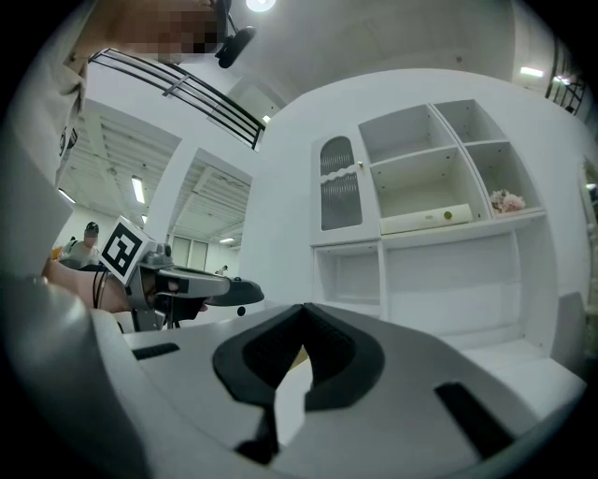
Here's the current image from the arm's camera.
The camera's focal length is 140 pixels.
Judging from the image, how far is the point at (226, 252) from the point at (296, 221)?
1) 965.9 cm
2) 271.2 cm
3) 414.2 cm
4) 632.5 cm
4
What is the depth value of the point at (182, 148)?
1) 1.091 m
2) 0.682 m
1
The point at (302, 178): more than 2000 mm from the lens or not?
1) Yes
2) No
2
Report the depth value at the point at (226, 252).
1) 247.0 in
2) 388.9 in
1
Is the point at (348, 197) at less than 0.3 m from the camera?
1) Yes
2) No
2
